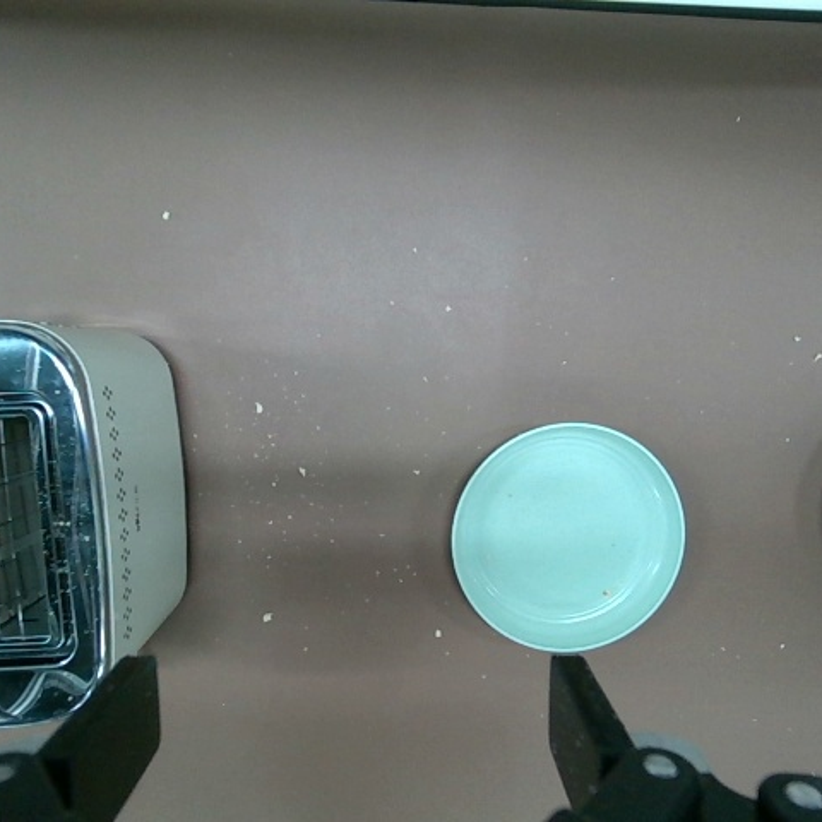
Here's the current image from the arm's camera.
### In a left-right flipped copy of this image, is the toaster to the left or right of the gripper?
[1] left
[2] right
2

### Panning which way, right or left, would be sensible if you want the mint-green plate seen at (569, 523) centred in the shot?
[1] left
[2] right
2

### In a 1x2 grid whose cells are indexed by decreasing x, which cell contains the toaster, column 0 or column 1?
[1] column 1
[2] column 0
1

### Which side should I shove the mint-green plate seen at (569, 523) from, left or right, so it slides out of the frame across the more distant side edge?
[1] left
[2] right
2

